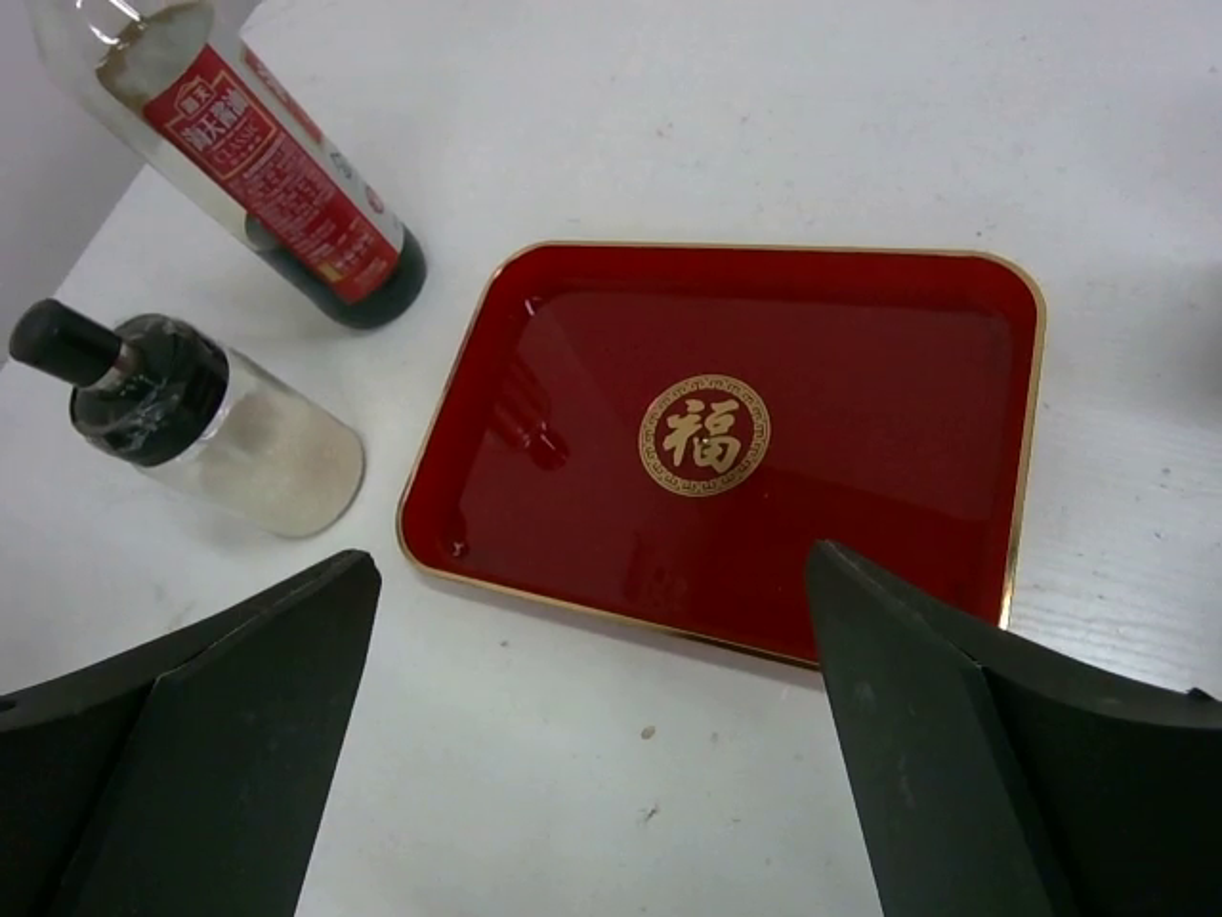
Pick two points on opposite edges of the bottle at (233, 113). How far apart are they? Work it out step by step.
Real size ≈ 6.0 cm
Edges: (171, 181), (270, 75)
Size in pixels = sqrt((270 - 171)^2 + (181 - 75)^2) = 145 px
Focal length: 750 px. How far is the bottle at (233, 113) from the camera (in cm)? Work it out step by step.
Depth = focal length * real size / size in pixels = 750 * 6.0 / 145 = 31.0 cm
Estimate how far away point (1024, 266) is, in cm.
29.8
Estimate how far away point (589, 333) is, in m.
0.35
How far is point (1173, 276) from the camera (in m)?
0.28
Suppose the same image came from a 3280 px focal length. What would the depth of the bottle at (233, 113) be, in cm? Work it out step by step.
Depth = focal length * real size / size in pixels = 3280 * 6.0 / 145 = 135.7 cm
